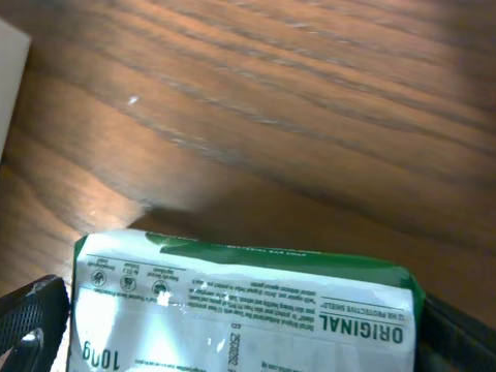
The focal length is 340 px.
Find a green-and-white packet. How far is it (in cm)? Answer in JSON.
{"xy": [191, 305], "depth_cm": 8.0}
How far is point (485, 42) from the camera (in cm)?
9.5
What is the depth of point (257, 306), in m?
0.078
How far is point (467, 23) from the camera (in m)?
0.096
